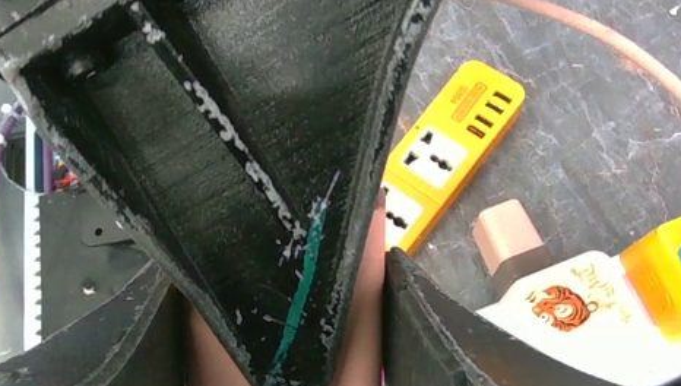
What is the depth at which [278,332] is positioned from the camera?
0.306 ft

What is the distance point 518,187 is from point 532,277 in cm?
12.1

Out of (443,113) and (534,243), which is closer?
(534,243)

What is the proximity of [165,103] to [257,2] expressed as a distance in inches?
0.86

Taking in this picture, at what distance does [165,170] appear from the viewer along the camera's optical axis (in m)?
0.104

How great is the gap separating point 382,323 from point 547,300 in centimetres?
22.5

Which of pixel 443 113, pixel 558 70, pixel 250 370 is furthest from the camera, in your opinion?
pixel 558 70

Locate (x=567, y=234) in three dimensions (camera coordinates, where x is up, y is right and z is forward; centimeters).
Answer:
(-2.8, 15.1, 43.4)

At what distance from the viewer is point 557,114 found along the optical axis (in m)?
0.463

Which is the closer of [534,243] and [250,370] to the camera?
[250,370]

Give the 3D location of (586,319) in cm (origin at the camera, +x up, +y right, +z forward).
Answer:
(-6.4, 12.4, 32.9)

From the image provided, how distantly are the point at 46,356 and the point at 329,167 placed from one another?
5.1 centimetres

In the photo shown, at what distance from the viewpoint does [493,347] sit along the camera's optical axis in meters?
0.093

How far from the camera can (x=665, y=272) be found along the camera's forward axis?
0.347 m

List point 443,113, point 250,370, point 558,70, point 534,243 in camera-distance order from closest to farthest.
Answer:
point 250,370
point 534,243
point 443,113
point 558,70

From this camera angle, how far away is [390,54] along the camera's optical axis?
0.320ft

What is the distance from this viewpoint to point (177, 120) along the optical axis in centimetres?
10.2

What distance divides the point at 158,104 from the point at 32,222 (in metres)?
0.418

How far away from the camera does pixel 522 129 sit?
0.462 metres

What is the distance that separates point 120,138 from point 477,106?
36.1 cm

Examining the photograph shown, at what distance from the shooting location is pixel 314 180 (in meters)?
0.106

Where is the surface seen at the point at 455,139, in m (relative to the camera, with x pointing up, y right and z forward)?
(0.036, 0.076, 0.429)

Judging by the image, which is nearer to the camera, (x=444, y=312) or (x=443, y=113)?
(x=444, y=312)
